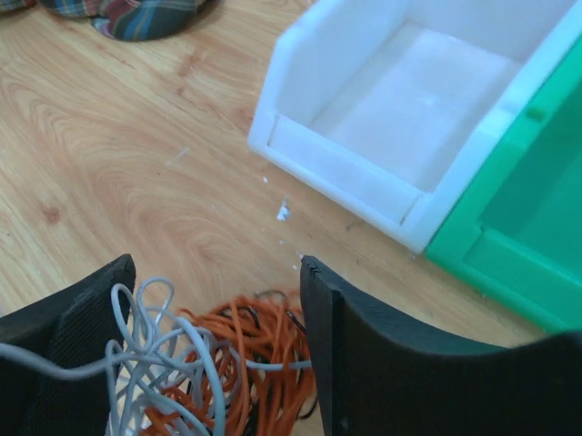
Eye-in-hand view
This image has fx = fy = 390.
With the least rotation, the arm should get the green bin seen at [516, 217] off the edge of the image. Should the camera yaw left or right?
left
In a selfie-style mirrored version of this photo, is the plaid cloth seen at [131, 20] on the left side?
no
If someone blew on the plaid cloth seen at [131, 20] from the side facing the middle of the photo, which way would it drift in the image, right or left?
left
